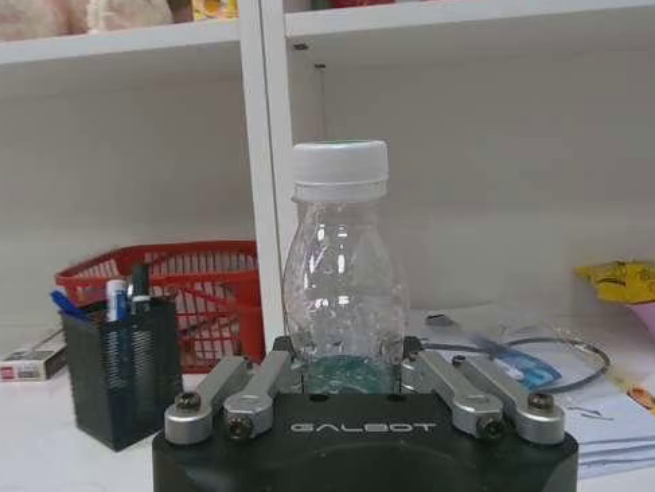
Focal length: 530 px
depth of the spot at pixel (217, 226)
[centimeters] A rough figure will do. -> 71
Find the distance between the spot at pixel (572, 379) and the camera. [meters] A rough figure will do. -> 0.47
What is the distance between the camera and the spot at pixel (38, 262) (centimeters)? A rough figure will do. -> 75
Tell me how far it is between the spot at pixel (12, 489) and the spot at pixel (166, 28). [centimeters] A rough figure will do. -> 38
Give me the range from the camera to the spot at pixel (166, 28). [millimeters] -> 429
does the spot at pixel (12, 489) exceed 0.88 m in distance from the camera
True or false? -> false
